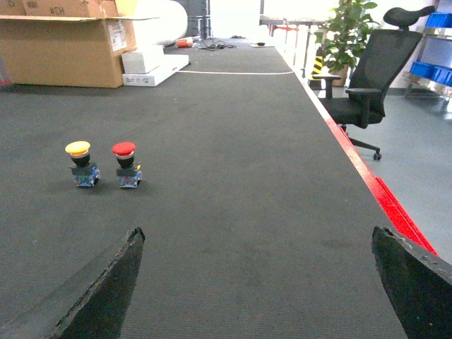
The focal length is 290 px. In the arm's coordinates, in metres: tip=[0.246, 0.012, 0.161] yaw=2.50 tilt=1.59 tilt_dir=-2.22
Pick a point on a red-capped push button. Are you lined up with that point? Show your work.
Red-capped push button: pixel (126, 166)
Spot straight below the gripper: below the picture
Gap right in the picture: about -0.193 m
Gap up in the picture: about 0.359 m
Picture right, in the arm's axes = (cos(yaw), sin(yaw)) = (cos(2.50), sin(2.50)) = (-0.801, 0.598)
Picture up, in the arm's axes = (-sin(yaw), cos(yaw)) = (-0.598, -0.801)
Move = gap right * picture right + gap up * picture up = -0.193 * (-0.801, 0.598) + 0.359 * (-0.598, -0.801) = (-0.060, -0.403) m
Target = tip + move = (0.246, 0.012) + (-0.060, -0.403) = (0.186, -0.391) m
Length of the move = sqrt((-0.060)^2 + (-0.403)^2) = 0.407 m
Lined up (within 0.02 m)? 0.407 >= 0.02, so no
